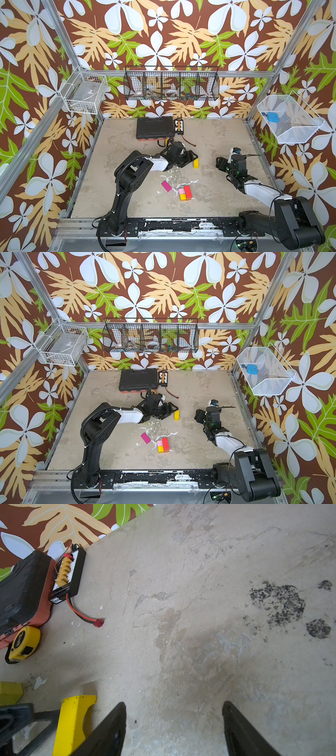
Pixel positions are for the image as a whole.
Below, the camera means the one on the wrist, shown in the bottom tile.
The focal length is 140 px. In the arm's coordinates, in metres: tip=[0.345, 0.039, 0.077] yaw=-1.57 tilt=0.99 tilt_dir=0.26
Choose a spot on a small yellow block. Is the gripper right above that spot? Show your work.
Small yellow block: at (6, 693)
Going straight down, the gripper lands at: (194, 709)
Offset right in the image ≈ -0.310 m
Offset up in the image ≈ 0.023 m
Image right, in the arm's axes = (cos(yaw), sin(yaw)) = (cos(-1.57), sin(-1.57)) = (0.001, -1.000)
Image up, in the arm's axes = (-sin(yaw), cos(yaw)) = (1.000, 0.001)
Move = offset right × image right + offset up × image up = -0.310 × (0.001, -1.000) + 0.023 × (1.000, 0.001) = (0.023, 0.310) m
New position = tip + move = (0.345, 0.039) + (0.023, 0.310) = (0.368, 0.349) m
Distance to move = √(0.023² + 0.310²) = 0.311 m
Lined up (within 0.02 m)? 0.311 ≥ 0.02, so no
